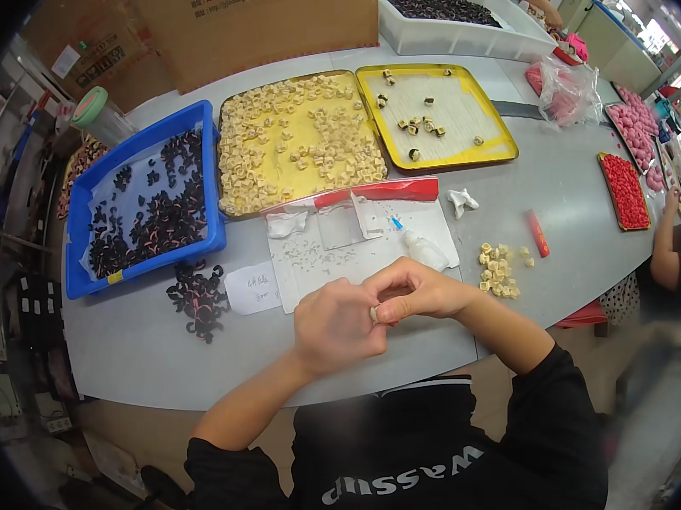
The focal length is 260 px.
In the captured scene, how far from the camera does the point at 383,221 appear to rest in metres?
0.337

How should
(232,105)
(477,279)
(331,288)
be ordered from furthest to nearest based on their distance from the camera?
(232,105)
(477,279)
(331,288)

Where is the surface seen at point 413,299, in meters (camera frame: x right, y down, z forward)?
(0.061, 0.038, 0.213)

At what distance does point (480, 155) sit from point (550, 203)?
16.1 centimetres

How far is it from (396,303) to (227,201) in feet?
0.837

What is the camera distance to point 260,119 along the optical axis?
37.1 cm

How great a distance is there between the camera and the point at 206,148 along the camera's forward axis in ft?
0.976

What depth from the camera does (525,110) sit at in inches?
14.86

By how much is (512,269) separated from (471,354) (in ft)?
0.451

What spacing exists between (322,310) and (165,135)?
39.7 cm

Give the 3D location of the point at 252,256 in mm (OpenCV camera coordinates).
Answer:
(-118, 2, 339)

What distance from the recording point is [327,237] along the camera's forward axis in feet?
1.095

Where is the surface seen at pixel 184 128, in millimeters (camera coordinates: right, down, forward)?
(-258, -206, 337)

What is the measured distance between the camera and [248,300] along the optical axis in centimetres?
31.8

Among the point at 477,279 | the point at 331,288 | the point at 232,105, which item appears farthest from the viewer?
the point at 232,105

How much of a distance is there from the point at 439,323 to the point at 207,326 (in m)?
0.312

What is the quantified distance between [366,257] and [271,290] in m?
0.129

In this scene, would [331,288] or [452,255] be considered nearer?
[331,288]

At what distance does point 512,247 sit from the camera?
328 mm

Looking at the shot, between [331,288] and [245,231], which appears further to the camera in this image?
[245,231]

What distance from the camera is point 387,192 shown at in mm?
328

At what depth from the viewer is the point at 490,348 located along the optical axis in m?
0.283
